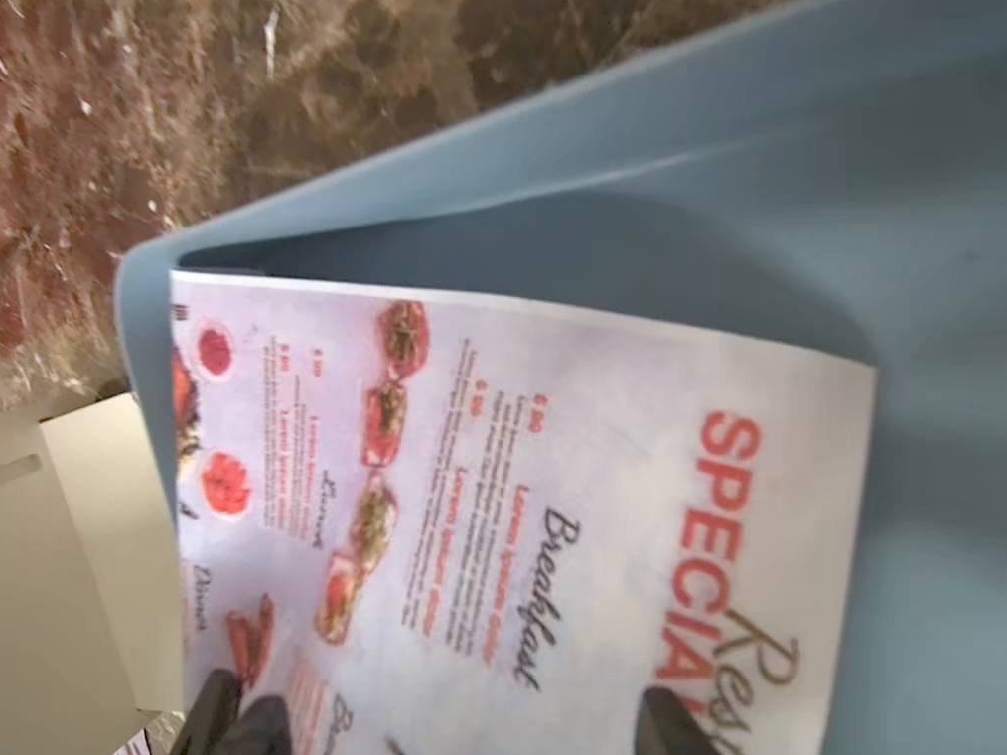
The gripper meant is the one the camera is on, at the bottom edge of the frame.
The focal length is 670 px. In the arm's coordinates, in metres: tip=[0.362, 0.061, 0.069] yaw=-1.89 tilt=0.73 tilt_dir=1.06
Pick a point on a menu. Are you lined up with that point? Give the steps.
Menu: pixel (513, 508)
Going straight down, the gripper lands at: (567, 627)
Error right in the picture ≈ -0.016 m
Error up in the picture ≈ 0.013 m
Picture right, in the arm's axes = (cos(yaw), sin(yaw)) = (cos(-1.89), sin(-1.89)) = (-0.314, -0.949)
Picture up, in the arm's axes = (-sin(yaw), cos(yaw)) = (0.949, -0.314)
Move = error right * picture right + error up * picture up = -0.016 * (-0.314, -0.949) + 0.013 * (0.949, -0.314) = (0.017, 0.011) m
Target = tip + move = (0.362, 0.061) + (0.017, 0.011) = (0.379, 0.072) m
Length of the move = sqrt(0.017^2 + 0.011^2) = 0.02025 m
Lined up (within 0.02 m)? 0.02025 >= 0.02, so no
